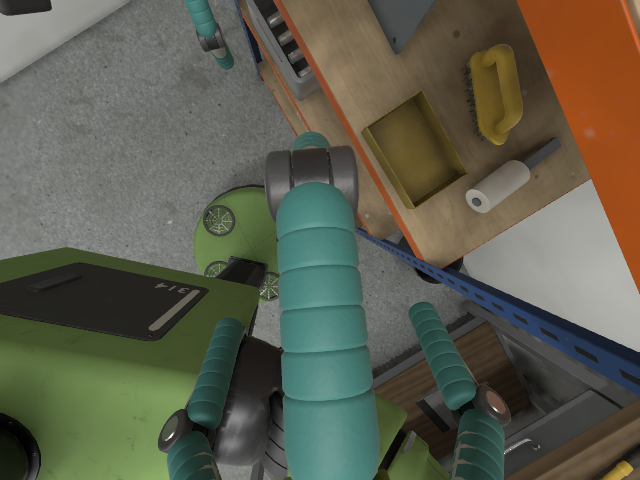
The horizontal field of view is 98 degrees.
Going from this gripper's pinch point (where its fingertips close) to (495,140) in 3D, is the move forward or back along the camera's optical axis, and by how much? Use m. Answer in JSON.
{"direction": "forward", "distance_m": 0.373}

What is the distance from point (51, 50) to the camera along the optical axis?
1.290m

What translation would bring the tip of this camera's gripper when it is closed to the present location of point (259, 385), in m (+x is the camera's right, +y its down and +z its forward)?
(-0.050, 0.102, 0.094)

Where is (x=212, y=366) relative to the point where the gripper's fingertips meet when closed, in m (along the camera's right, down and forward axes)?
(-0.047, 0.038, -0.011)

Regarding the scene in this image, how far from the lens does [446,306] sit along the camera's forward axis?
1.608 m

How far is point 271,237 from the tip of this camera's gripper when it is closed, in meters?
1.132

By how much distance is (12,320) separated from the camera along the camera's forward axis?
203 mm

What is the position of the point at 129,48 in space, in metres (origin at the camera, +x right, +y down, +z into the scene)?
(-0.896, -0.901, 1.313)

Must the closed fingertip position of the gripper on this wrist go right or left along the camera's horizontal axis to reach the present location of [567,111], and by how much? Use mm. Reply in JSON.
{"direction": "right", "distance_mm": 135}

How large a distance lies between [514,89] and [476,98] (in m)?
0.060

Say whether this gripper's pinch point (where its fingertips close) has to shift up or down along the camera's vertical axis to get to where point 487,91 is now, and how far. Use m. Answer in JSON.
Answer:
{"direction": "up", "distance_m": 0.277}

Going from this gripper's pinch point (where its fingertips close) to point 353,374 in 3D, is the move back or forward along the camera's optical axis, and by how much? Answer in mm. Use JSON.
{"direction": "back", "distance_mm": 94}

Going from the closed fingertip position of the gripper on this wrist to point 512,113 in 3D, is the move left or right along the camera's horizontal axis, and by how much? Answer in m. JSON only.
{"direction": "right", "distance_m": 0.313}

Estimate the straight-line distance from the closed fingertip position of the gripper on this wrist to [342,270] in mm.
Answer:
91

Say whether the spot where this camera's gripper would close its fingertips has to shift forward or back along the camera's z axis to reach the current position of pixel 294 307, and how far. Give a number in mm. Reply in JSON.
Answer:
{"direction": "back", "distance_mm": 91}

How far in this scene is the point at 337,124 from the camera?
0.923 metres

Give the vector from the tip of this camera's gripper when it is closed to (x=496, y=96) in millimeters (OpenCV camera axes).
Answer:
(311, -270, 361)

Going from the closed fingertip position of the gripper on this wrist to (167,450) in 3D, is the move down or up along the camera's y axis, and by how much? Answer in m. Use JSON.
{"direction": "down", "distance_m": 0.058}

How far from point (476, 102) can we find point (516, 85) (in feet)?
0.205

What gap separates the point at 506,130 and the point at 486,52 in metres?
0.132
